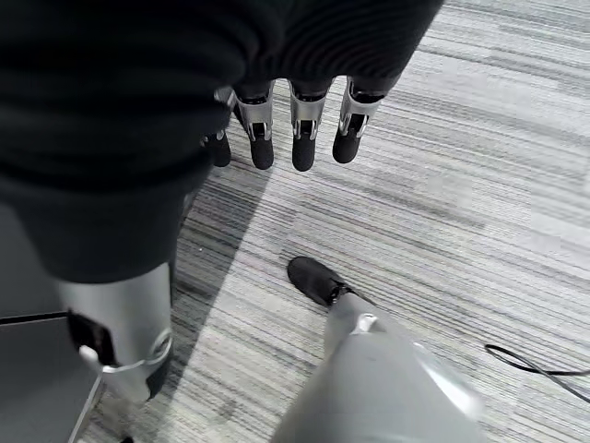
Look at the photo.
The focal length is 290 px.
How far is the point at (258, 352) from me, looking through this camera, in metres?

0.578 m, roughly.

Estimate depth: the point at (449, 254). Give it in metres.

Its depth is about 0.548 m.

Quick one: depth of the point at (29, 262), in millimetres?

Looks like 223 mm.

